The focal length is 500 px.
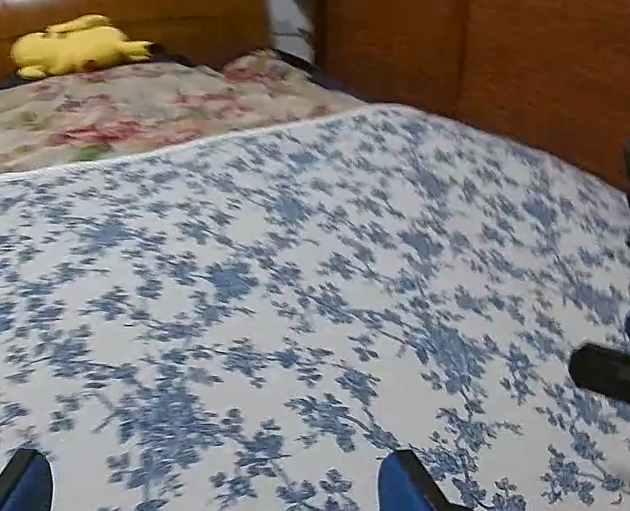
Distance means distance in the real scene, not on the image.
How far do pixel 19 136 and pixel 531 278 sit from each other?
1.000 metres

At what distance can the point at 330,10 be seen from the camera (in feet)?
5.144

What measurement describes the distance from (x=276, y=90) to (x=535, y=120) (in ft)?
2.200

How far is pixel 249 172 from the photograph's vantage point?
696 mm

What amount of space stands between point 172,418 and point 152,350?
7.3cm

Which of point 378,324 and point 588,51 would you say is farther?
point 588,51

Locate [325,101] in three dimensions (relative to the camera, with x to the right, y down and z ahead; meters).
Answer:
(0.034, -0.367, 1.154)

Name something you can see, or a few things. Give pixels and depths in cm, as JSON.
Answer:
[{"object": "blue-flowered bedspread", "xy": [145, 313], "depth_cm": 38.3}]

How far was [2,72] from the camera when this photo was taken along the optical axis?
4.507ft

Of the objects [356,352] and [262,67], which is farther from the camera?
[262,67]

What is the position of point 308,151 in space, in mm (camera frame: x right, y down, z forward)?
(-7, -165, 784)

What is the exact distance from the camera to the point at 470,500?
0.823 ft

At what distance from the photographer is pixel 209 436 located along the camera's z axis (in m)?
0.276

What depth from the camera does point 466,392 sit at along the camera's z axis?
1.126 ft

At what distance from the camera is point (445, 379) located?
0.354 m

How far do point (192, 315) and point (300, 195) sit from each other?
29.0cm

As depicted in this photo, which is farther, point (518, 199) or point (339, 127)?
point (339, 127)

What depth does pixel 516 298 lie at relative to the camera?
0.470m
